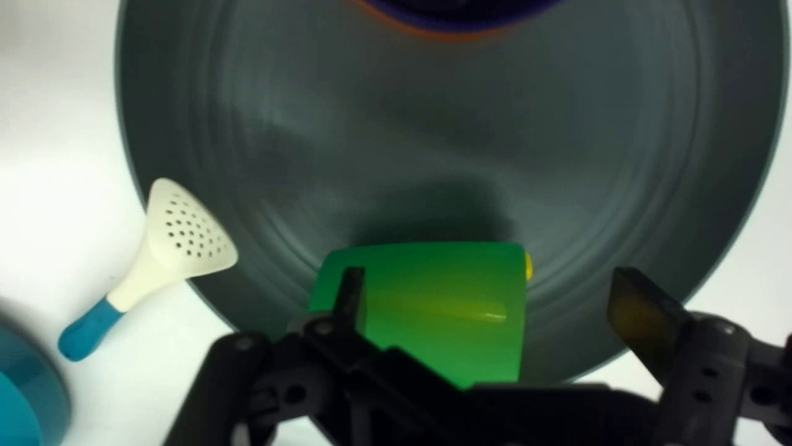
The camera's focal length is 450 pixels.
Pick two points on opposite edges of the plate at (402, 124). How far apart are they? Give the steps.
True span: about 24.7 cm
Opposite edges: (138, 192), (758, 192)
Span in pixels = 758 - 138 = 620 px
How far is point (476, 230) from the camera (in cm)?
22.3
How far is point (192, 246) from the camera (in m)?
0.172
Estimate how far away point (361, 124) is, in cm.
20.6
